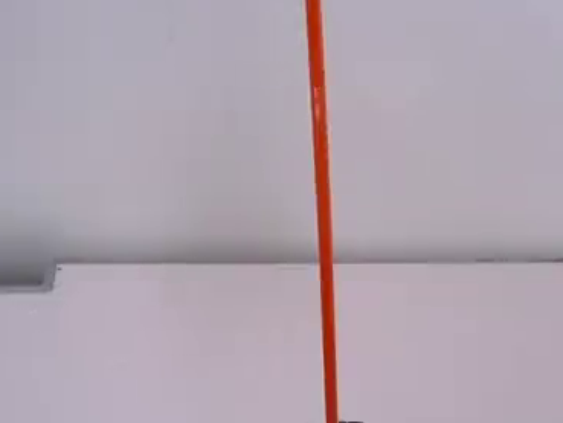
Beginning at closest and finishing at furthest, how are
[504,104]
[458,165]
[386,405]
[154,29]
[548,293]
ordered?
[154,29], [386,405], [504,104], [458,165], [548,293]

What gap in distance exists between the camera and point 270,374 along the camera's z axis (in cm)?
45.9

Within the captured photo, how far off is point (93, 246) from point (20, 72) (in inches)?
6.49

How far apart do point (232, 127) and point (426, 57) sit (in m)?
0.163

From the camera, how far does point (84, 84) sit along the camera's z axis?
443 millimetres

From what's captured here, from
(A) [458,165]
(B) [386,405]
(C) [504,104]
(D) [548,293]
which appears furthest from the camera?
(D) [548,293]

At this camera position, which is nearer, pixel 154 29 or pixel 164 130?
pixel 154 29

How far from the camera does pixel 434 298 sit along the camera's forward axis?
1.821 feet

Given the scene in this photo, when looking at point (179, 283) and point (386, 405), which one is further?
point (179, 283)

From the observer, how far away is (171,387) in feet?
1.438

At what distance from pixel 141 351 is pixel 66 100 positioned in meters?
0.192

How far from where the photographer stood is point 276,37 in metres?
0.442

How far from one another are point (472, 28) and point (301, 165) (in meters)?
0.176

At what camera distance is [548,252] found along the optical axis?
2.122 ft

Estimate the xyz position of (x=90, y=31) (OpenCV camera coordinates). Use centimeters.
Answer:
(-12.7, -12.1, 41.9)

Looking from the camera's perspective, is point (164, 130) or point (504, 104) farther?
point (504, 104)

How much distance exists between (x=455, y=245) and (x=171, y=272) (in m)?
0.290

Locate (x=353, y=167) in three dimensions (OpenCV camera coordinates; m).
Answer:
(0.064, -0.039, 0.527)

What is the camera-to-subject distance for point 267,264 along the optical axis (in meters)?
0.556

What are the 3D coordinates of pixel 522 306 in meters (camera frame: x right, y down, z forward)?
(0.237, 0.093, 0.568)

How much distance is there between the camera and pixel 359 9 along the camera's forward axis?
0.438 m

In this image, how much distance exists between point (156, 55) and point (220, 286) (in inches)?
7.82

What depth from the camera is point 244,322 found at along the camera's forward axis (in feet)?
1.627
